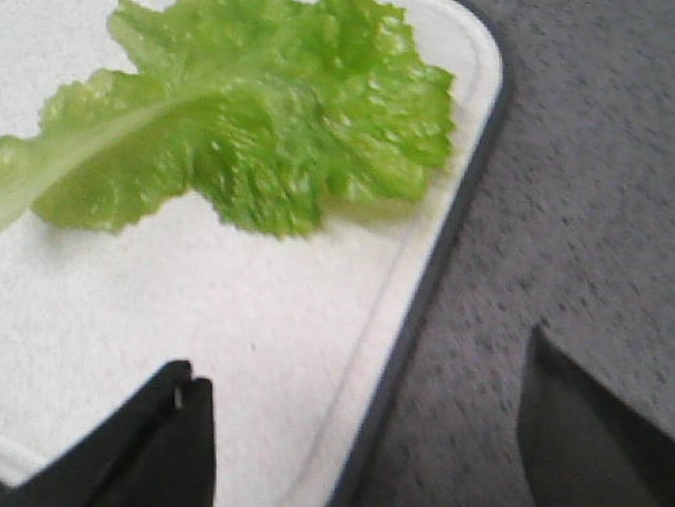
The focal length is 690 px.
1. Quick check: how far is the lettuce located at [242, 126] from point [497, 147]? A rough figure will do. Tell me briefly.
About 105 millimetres, straight-line.
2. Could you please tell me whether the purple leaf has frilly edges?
The leaf is green, with frilly edges.
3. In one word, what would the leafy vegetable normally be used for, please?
Eating
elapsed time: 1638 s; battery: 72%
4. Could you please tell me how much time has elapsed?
1638 s
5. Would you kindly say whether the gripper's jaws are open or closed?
The gripper's jaws are open.
